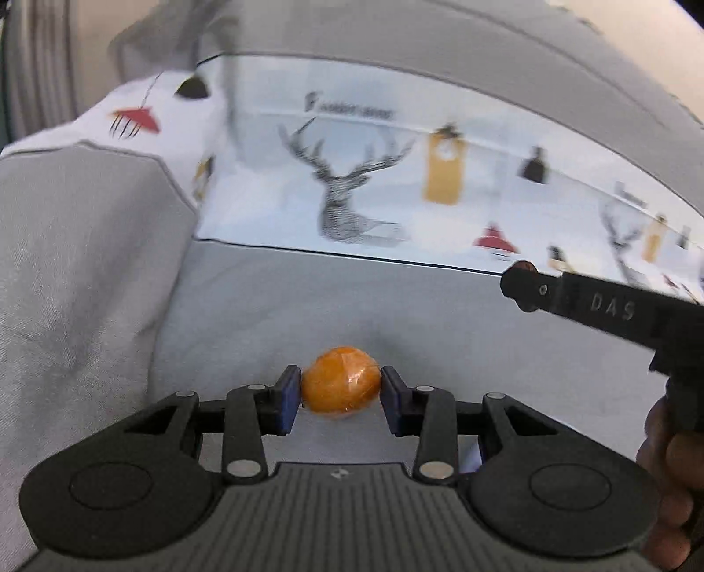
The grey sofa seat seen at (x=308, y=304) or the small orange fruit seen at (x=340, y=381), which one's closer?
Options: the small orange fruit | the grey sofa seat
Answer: the small orange fruit
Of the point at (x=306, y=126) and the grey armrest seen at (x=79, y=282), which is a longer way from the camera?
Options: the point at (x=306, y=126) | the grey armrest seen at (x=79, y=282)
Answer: the point at (x=306, y=126)
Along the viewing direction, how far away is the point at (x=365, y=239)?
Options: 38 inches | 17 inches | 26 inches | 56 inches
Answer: 17 inches
